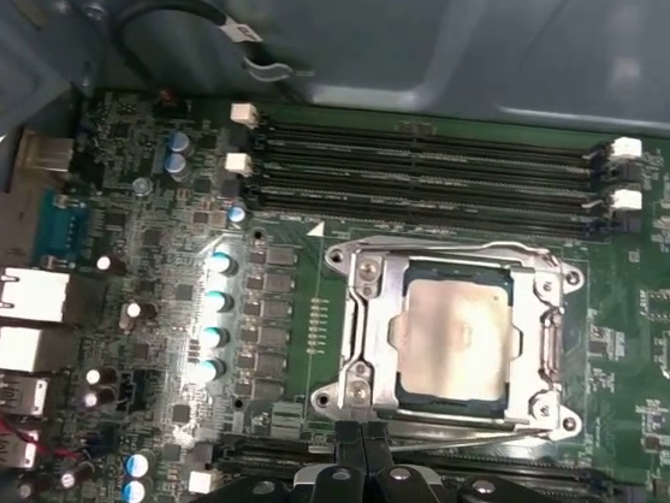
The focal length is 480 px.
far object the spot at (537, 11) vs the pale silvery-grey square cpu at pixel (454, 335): the pale silvery-grey square cpu at pixel (454, 335)
